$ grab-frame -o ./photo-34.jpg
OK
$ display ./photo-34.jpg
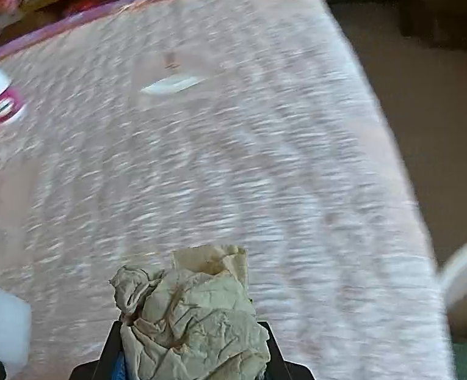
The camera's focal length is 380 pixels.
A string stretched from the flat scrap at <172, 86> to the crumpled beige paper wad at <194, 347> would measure 34.6 centimetres.
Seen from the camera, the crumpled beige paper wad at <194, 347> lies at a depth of 8.7 centimetres.
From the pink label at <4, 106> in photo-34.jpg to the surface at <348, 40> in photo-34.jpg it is 121.9 centimetres.
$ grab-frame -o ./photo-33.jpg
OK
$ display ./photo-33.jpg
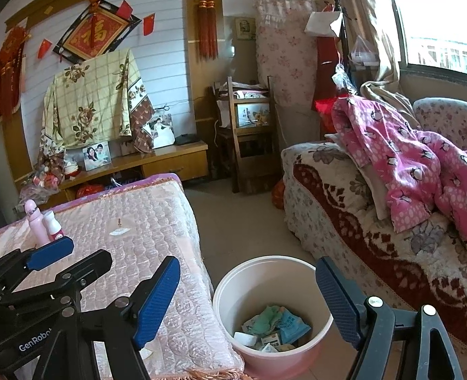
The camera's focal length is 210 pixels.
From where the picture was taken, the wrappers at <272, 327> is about 48.0 centimetres away.
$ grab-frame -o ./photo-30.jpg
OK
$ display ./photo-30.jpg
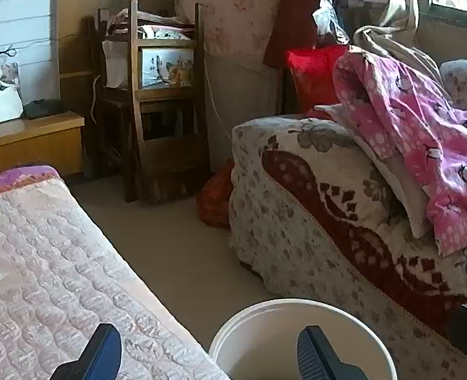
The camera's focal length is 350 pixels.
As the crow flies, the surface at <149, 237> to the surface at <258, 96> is 89.3 centimetres.
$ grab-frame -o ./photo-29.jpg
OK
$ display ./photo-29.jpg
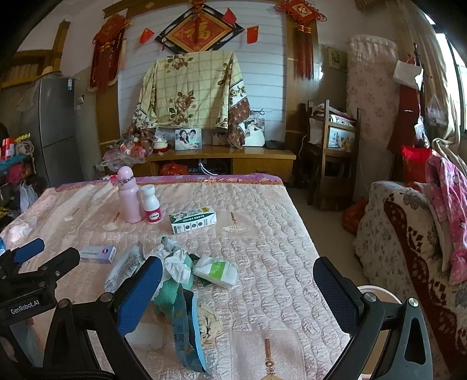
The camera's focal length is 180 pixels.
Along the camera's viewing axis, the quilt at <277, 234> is 45.1 centimetres out.
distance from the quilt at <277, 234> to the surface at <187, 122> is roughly 145.2 centimetres
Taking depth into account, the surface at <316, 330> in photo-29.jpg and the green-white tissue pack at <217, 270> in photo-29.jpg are 20.5 centimetres apart.
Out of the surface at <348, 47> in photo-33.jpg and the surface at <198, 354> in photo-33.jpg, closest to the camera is the surface at <198, 354> in photo-33.jpg.
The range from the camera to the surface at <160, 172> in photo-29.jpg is 151.8 centimetres.
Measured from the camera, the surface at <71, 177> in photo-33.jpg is 130.2 centimetres away.
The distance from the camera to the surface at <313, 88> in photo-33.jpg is 144.2 centimetres.
